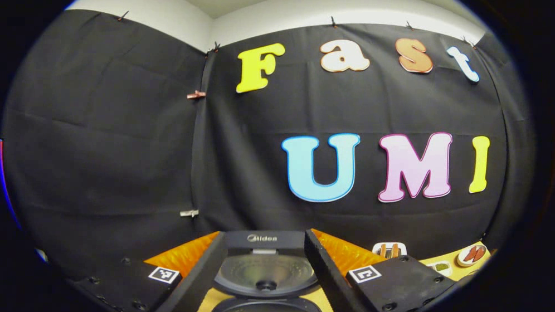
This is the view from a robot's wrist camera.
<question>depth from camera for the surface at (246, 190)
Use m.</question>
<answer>0.78m</answer>
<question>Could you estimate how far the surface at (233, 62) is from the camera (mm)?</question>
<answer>928mm</answer>
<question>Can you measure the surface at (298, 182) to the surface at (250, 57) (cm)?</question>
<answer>81cm</answer>
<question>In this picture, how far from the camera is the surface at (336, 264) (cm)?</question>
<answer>8cm</answer>
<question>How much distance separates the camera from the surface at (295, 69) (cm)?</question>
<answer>77cm</answer>
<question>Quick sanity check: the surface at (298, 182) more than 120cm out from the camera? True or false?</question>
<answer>false</answer>
